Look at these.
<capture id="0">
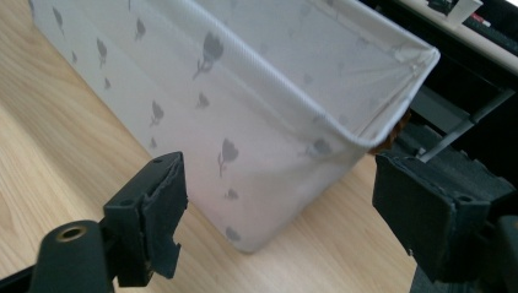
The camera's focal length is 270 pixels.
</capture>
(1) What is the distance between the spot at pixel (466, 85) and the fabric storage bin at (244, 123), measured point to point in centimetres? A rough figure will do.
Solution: 175
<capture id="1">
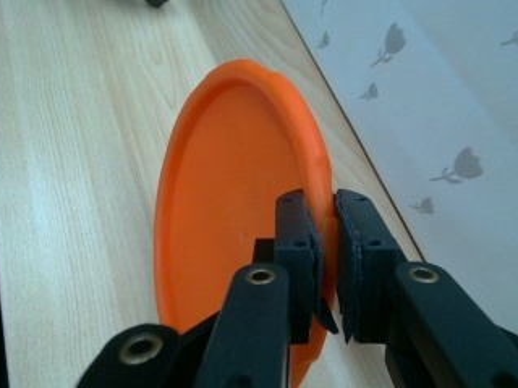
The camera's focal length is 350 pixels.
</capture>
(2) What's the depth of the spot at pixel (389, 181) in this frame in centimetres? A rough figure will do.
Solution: 26
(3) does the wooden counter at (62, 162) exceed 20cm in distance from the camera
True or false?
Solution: true
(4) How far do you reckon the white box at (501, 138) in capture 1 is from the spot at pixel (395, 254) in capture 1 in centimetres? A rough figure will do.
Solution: 14
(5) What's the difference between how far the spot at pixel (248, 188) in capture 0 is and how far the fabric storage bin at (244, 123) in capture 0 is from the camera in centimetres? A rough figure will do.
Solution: 3
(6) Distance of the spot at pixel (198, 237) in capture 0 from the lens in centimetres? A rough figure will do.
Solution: 28
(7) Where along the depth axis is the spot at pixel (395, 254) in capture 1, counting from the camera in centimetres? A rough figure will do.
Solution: 7
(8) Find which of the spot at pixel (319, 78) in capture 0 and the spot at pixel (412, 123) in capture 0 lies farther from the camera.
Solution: spot at pixel (412, 123) in capture 0
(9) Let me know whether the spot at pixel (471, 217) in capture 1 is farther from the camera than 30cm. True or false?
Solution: false
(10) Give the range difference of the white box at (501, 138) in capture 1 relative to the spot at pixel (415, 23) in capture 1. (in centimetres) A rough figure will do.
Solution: -3
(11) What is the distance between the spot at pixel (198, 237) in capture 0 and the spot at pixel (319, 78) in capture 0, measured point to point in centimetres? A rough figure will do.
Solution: 31
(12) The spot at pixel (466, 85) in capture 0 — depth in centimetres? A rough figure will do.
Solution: 146
